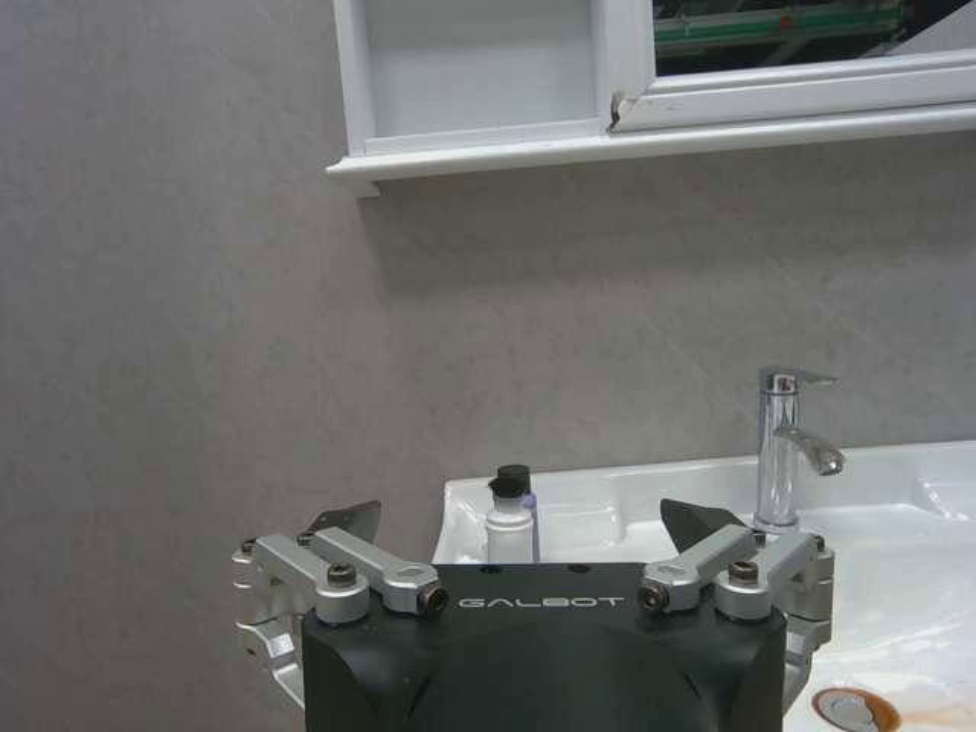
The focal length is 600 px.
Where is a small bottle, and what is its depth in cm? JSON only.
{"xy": [510, 522], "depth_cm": 49.6}
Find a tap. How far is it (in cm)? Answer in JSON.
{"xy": [784, 441], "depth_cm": 66.9}
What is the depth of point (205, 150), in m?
0.733
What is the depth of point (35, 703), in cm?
81.9
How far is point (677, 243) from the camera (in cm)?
73.4
